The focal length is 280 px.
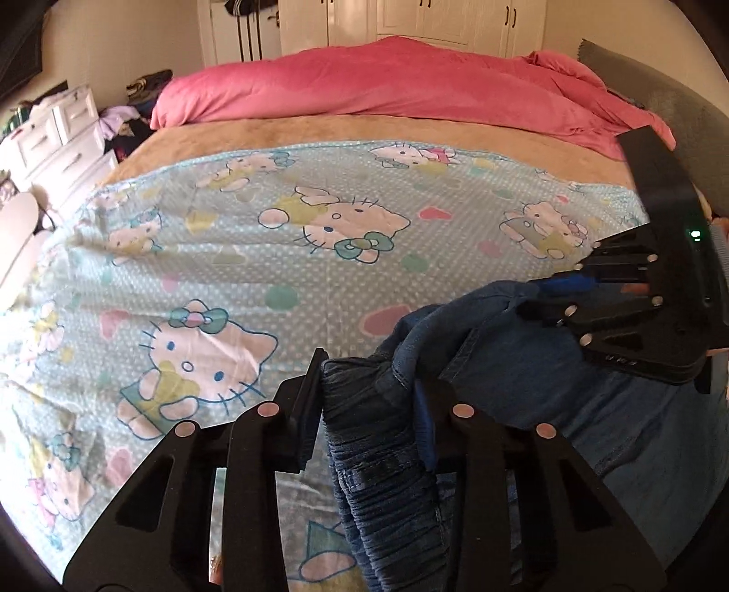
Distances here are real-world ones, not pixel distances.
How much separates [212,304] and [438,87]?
56.3cm

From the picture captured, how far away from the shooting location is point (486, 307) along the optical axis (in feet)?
0.498

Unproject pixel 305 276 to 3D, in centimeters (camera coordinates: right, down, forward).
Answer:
(-4.2, -1.1, 20.1)

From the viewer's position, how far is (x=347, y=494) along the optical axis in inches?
3.35

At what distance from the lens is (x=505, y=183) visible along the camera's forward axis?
1.000 feet

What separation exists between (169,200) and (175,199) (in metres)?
0.010

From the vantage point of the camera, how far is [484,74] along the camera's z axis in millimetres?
469

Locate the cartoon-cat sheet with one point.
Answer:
(273, 254)

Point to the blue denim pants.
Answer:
(523,378)

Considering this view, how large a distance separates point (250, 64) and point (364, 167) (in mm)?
426

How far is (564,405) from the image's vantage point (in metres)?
0.136

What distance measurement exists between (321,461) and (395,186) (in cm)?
25.9

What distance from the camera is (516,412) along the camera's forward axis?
0.132 m

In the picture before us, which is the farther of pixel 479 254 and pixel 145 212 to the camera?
pixel 145 212

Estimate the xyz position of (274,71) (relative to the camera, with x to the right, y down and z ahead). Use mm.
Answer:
(-178, -436, 410)

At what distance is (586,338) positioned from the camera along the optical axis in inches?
4.80

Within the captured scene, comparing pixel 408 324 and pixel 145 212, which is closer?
pixel 408 324

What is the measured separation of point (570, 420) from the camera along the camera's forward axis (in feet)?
0.419
